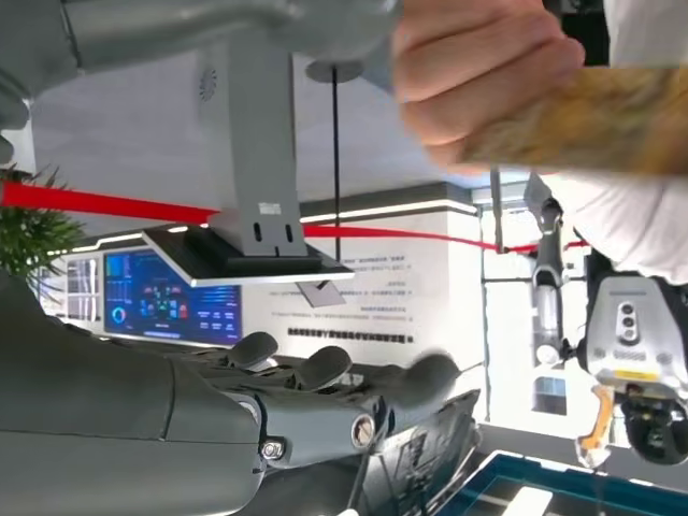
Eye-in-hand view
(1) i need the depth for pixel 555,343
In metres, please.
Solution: 1.75 meters
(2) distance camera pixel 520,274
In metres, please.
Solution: 5.75 meters
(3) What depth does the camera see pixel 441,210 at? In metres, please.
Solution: 5.31 meters
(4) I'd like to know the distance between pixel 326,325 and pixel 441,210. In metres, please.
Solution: 2.12 meters
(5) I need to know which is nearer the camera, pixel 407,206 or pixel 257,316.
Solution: Pixel 407,206
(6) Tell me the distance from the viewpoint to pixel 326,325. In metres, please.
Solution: 6.14 meters
